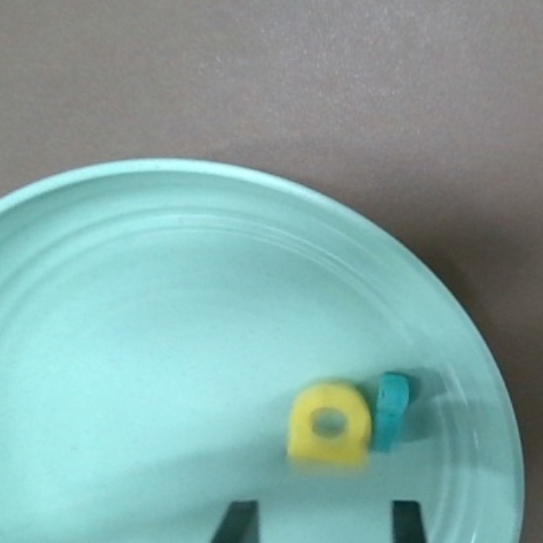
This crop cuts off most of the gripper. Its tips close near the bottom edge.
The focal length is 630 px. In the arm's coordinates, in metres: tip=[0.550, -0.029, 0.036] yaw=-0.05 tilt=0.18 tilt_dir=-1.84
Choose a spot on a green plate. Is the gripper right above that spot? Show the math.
Green plate: at (84, 343)
Where the gripper would land: (333, 466)
Error right in the picture ≈ -0.075 m
Error up in the picture ≈ 0.041 m
Picture right, in the arm's axes = (cos(yaw), sin(yaw)) = (cos(-0.05), sin(-0.05)) = (0.999, -0.050)
Picture up, in the arm's axes = (-sin(yaw), cos(yaw)) = (0.050, 0.999)
Move = error right * picture right + error up * picture up = -0.075 * (0.999, -0.050) + 0.041 * (0.050, 0.999) = (-0.073, 0.045) m
Goal = tip + move = (0.550, -0.029) + (-0.073, 0.045) = (0.477, 0.016) m
Length of the move = sqrt((-0.073)^2 + 0.045^2) = 0.086 m
Lined up (within 0.02 m)? 0.086 >= 0.02, so no
